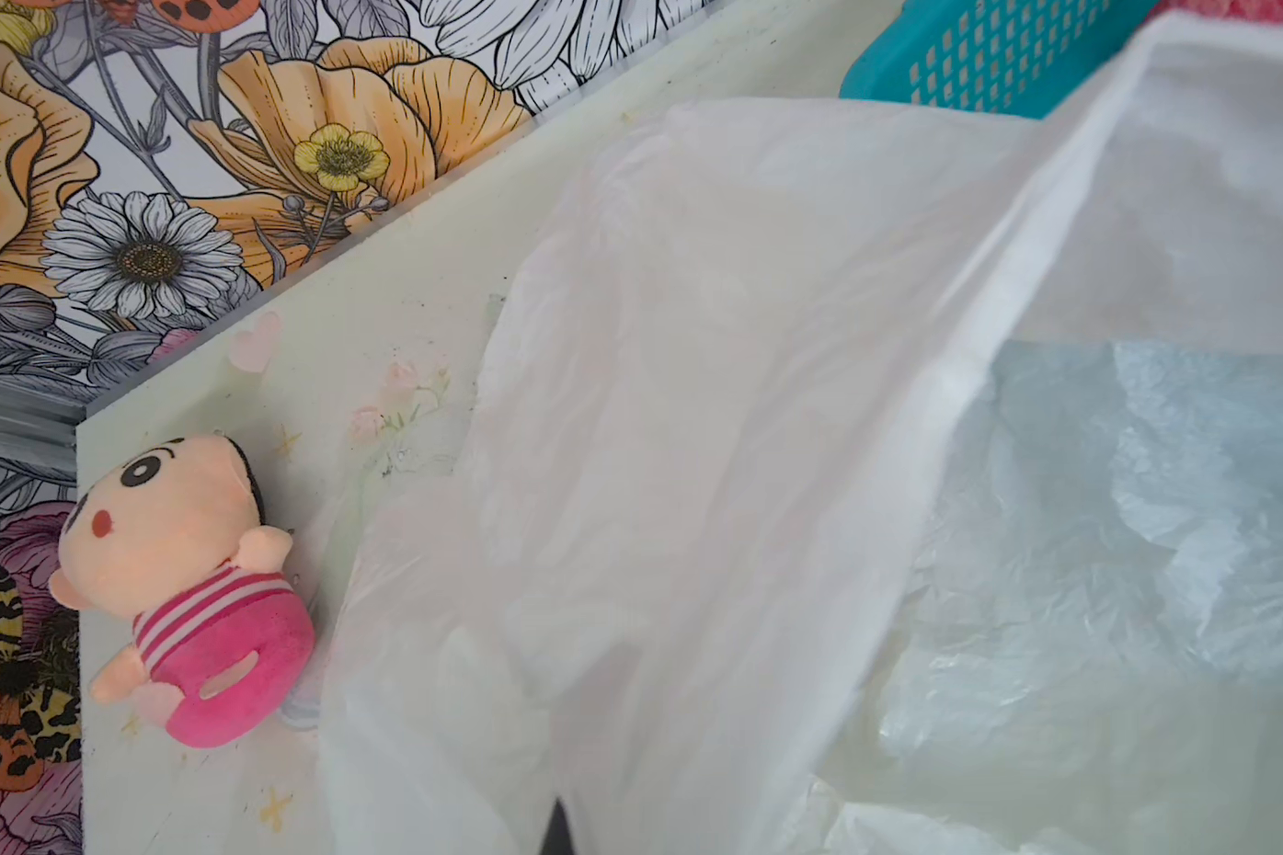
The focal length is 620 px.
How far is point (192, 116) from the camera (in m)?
0.402
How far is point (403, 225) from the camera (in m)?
0.487
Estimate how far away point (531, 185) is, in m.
0.457
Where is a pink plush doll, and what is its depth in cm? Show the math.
Location: (170, 549)
Edge pixels: (130, 461), (239, 736)
Span in pixels = sqrt((239 - 130)**2 + (736 - 461)**2) = 296 px
True span ~ 16.6 cm
Distance from the camera = focal length * true span / span in pixels = 620 * 16.6 / 296 = 34.8 cm
